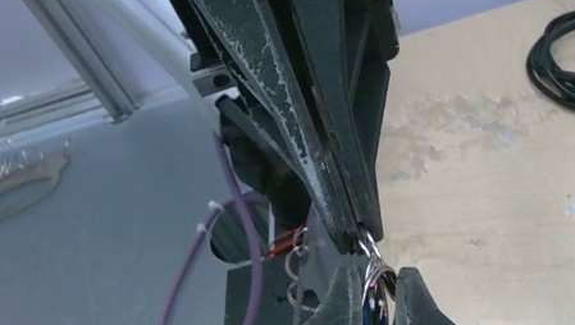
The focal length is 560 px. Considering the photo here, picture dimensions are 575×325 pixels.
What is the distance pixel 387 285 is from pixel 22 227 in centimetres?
66.3

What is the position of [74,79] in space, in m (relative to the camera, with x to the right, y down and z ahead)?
(-0.338, -0.135, 0.977)

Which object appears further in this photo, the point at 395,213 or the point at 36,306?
the point at 36,306

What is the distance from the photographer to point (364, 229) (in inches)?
5.98

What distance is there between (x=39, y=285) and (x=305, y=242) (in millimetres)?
289

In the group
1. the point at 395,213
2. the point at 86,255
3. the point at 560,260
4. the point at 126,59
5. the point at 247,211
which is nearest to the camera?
the point at 560,260

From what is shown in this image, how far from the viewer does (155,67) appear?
0.783m

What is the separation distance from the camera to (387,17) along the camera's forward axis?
0.650ft

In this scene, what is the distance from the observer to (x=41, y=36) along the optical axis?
2.988 feet

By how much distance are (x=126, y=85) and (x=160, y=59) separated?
325 millimetres

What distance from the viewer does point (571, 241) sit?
415 millimetres

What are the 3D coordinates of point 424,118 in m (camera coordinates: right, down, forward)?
(0.148, -0.048, 0.583)

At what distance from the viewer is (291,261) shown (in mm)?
501

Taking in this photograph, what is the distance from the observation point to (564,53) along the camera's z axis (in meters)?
0.570

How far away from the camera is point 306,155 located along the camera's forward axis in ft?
0.499

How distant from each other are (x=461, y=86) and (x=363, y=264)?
0.501 meters

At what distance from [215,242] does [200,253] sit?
0.059 ft

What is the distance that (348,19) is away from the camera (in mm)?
185

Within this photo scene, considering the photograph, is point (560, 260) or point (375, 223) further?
point (560, 260)

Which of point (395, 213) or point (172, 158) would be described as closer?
point (395, 213)

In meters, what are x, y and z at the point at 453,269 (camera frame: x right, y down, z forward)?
(0.137, 0.088, 0.442)

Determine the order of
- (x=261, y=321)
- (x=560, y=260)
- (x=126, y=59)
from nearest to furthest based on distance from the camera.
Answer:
(x=560, y=260), (x=261, y=321), (x=126, y=59)

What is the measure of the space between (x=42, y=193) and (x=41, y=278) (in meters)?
0.141
